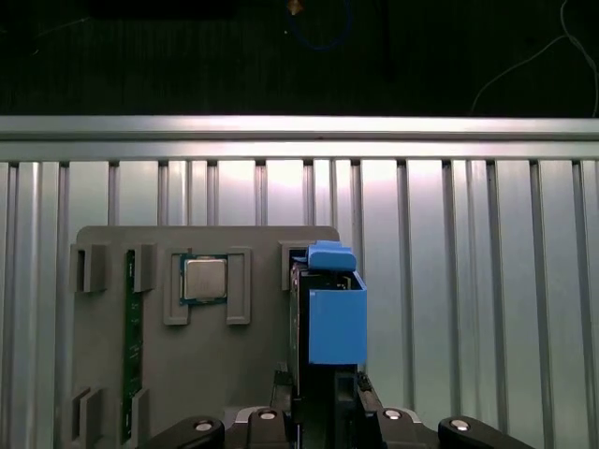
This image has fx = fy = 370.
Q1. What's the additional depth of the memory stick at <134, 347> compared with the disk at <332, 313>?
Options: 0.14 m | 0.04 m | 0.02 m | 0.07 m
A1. 0.14 m

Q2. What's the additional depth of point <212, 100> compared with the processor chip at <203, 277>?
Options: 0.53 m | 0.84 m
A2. 0.84 m

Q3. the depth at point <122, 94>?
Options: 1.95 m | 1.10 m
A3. 1.10 m

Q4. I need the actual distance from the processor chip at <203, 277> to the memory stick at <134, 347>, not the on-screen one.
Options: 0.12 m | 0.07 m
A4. 0.07 m

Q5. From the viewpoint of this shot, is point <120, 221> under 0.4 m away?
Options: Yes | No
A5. Yes

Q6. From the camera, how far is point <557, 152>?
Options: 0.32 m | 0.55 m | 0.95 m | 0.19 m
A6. 0.32 m

